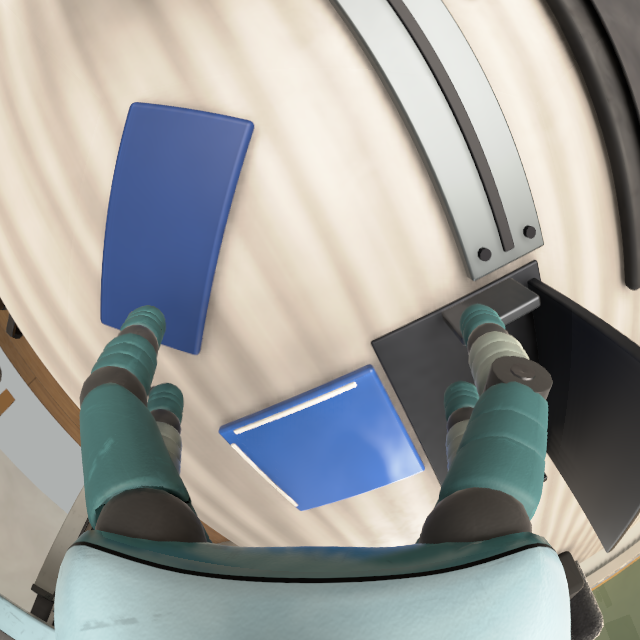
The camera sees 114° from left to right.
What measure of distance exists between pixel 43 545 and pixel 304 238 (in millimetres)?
3046

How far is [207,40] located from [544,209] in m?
0.234

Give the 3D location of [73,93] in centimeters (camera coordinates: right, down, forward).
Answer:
(-16.2, -14.9, 12.8)

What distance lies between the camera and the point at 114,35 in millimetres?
115

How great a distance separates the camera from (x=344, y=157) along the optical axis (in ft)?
0.522

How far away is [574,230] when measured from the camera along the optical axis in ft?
0.569

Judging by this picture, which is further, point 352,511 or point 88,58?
point 352,511

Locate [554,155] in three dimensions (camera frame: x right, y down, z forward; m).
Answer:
(0.155, -0.108, 0.152)

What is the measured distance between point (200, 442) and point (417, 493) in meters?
0.217

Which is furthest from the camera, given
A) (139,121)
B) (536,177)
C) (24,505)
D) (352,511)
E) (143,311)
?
(24,505)

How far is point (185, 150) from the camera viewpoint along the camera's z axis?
0.483ft

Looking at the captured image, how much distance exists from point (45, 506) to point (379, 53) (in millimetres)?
3161

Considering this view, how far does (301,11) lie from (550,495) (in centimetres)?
56.9

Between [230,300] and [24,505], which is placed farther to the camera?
[24,505]

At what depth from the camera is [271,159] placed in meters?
0.159

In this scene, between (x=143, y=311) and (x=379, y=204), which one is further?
(x=379, y=204)

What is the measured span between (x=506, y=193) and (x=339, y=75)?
0.381ft

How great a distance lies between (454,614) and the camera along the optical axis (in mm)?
21

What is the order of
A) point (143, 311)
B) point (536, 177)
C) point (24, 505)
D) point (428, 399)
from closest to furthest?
point (143, 311), point (536, 177), point (428, 399), point (24, 505)

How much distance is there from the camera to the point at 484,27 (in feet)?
0.390

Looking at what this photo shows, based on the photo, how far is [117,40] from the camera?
117 mm

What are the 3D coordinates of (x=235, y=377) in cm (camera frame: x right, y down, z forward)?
(-5.9, 4.0, 21.8)

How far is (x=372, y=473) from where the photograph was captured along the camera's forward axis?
25.2 centimetres
